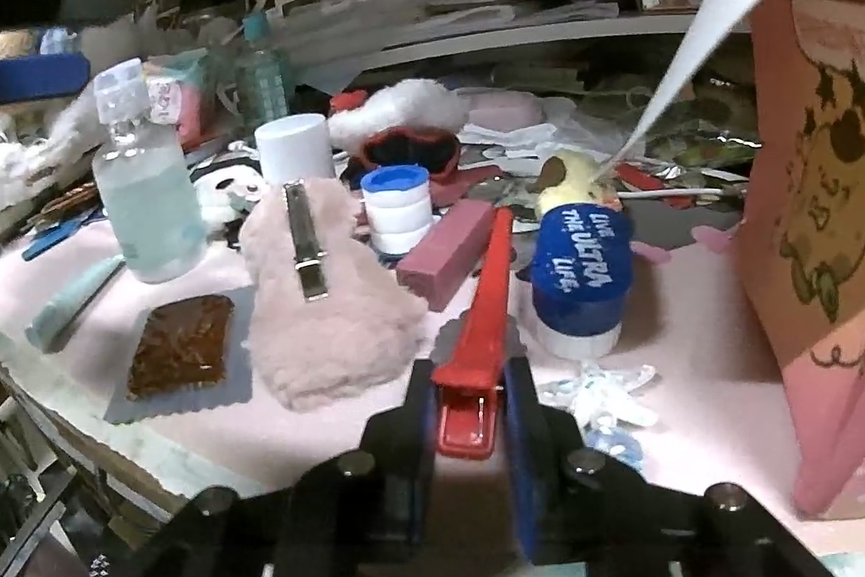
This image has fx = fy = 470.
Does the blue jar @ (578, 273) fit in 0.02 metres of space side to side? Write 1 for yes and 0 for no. 0
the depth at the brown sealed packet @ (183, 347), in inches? 6.0
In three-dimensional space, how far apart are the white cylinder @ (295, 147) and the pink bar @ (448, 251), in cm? 10.8
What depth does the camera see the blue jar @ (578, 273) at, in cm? 14.5
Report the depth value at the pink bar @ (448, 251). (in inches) 6.9
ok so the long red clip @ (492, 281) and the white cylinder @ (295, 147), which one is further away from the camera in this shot white cylinder
